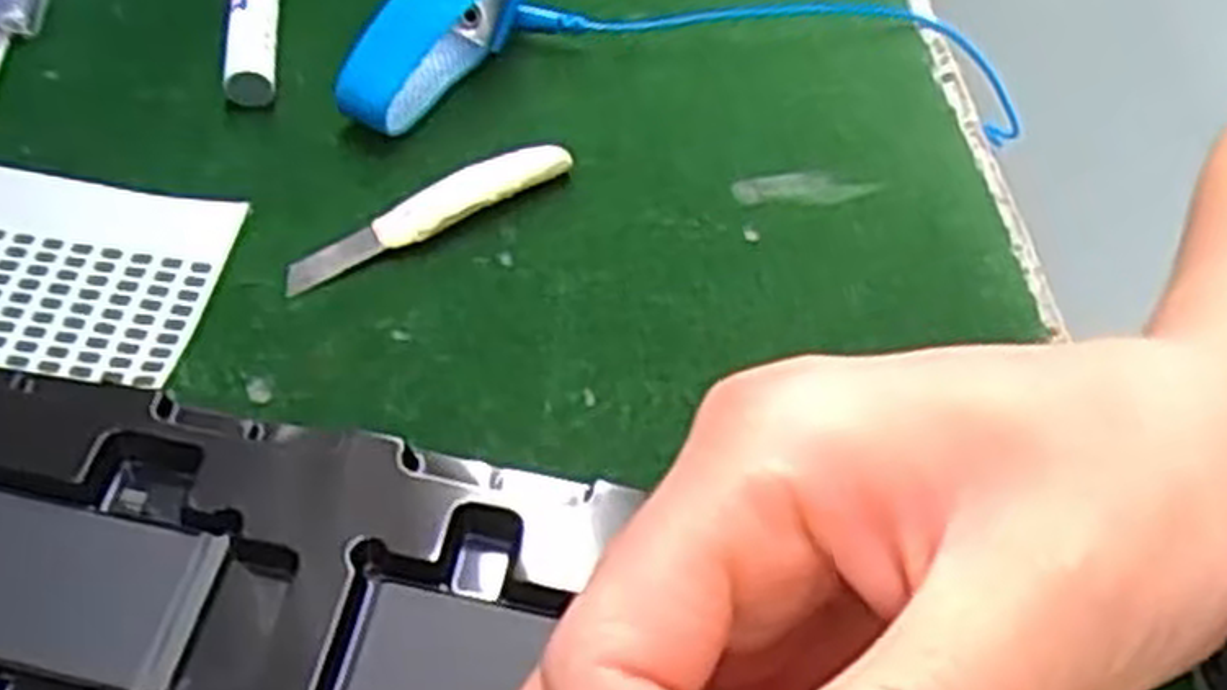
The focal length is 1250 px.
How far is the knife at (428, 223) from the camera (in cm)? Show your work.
Edge pixels: (284, 281), (564, 147)
Real size across the line of sight ~ 8.5 cm
Size in the image = sqrt((564 - 284)**2 + (281 - 147)**2) = 310 px
Depth = focal length * real size / size in the image = 1250 * 8.5 / 310 = 34.3 cm
